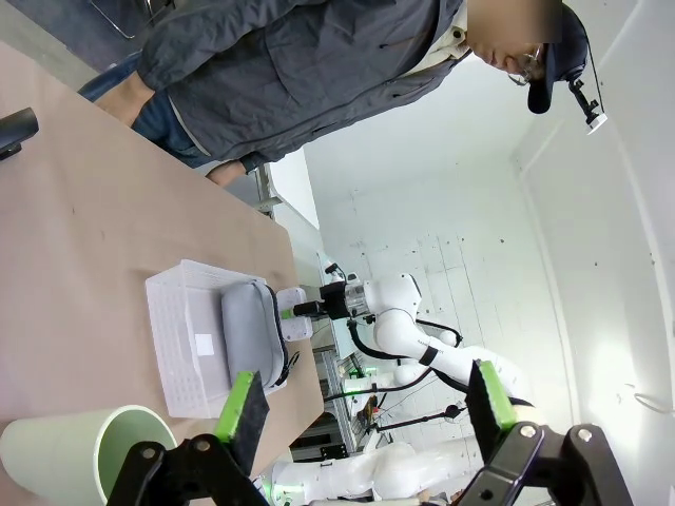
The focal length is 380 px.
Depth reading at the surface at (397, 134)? 2.96 meters
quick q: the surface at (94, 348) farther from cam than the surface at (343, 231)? no
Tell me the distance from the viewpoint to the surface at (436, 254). 3.63 meters
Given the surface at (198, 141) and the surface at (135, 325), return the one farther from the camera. the surface at (198, 141)
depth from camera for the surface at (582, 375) 2.88 meters
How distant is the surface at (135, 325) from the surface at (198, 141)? 0.43 meters
